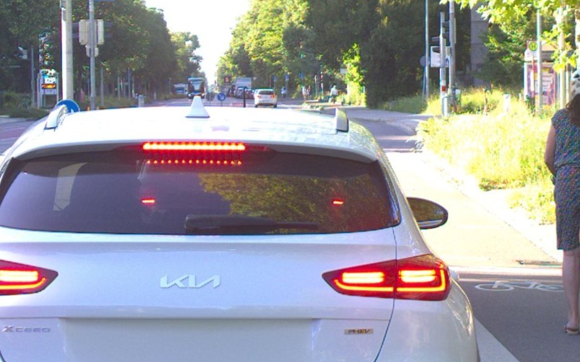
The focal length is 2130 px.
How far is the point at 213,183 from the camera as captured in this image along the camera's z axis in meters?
6.51

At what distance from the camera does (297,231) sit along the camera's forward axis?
6.21 meters

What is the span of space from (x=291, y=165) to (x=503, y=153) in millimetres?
27385

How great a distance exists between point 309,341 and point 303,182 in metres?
0.59

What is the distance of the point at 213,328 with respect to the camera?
241 inches

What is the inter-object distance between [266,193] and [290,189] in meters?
0.24

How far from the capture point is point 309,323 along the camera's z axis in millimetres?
6116

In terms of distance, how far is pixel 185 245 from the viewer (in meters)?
6.15

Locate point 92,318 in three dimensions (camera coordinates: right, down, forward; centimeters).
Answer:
(-57, 40, 614)

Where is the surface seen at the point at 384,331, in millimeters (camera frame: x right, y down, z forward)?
(272, 433, 6149)

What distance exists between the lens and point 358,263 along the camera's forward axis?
6.21 m

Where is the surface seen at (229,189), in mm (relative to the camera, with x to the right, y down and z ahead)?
(-181, 27, 6411)

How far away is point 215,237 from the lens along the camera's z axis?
242 inches

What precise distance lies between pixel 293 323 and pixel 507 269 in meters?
12.8

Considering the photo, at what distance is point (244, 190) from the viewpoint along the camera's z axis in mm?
6477

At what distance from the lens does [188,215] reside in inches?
245
